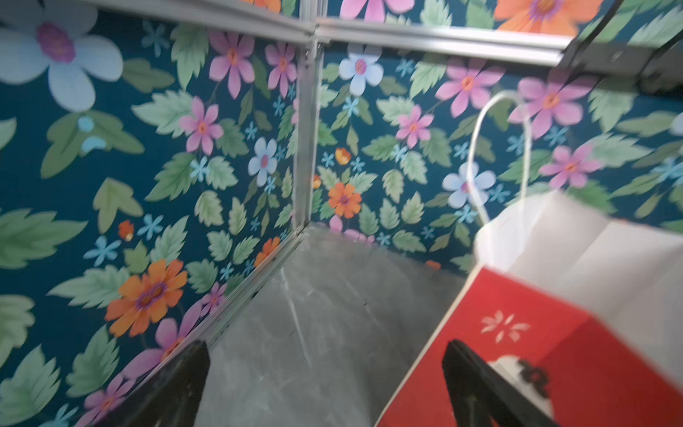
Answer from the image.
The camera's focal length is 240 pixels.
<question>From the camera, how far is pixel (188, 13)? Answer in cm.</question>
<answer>23.7</answer>
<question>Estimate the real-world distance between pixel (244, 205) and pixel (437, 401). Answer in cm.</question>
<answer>39.3</answer>
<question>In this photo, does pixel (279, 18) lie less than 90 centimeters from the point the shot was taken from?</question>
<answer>Yep.</answer>
